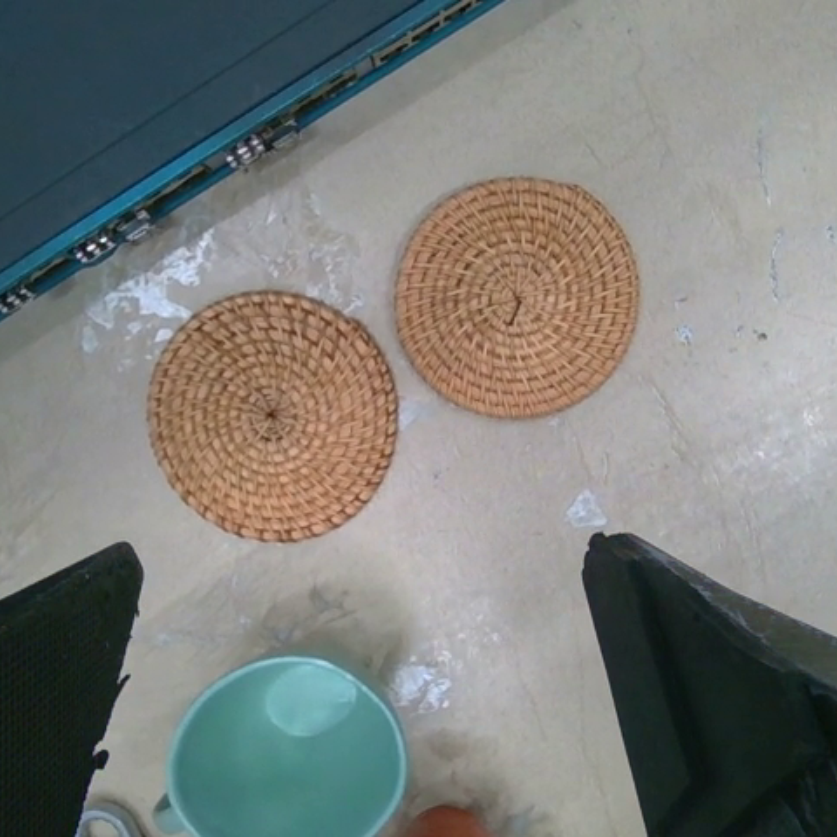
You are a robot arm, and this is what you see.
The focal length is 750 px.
In this wrist-cam shot, is the teal cup on the left or the right side of the fingers? Format: JSON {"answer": "left"}
After a 7.5 centimeters push forward along its pointing axis, is the end effector still shy of the teal cup? Format: JSON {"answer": false}
